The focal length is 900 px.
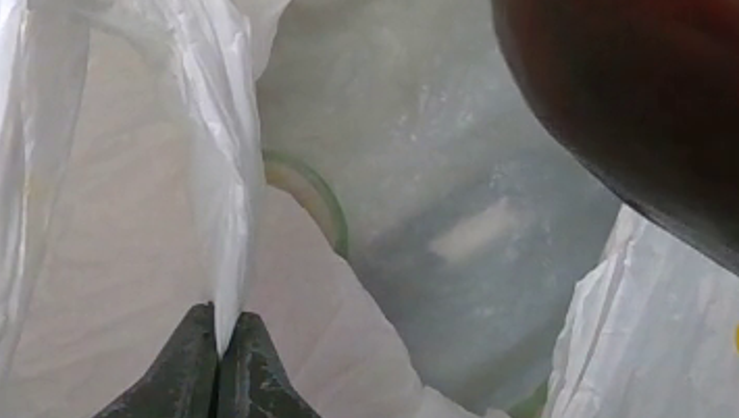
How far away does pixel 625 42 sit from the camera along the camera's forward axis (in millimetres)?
108

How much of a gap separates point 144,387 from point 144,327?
13.4 centimetres

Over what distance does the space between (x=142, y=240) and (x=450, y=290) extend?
0.110 m

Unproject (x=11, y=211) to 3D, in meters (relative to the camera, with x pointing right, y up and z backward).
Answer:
(-0.046, 0.000, -0.111)

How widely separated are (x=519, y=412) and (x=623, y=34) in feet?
0.705

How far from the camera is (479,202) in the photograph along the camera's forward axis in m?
0.296

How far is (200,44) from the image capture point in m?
0.116

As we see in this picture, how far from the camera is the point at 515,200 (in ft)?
0.981

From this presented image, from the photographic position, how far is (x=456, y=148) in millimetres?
292

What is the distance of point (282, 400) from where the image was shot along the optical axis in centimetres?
10.1

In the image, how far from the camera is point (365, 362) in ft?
0.757

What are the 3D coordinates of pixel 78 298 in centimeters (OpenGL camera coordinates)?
(-7.6, -2.3, -22.7)

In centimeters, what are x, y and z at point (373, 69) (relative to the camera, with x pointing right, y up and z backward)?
(0.0, 4.3, -28.4)

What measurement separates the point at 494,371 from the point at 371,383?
0.085 metres

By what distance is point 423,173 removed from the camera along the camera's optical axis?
0.291m

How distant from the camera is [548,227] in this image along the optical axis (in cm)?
30.3
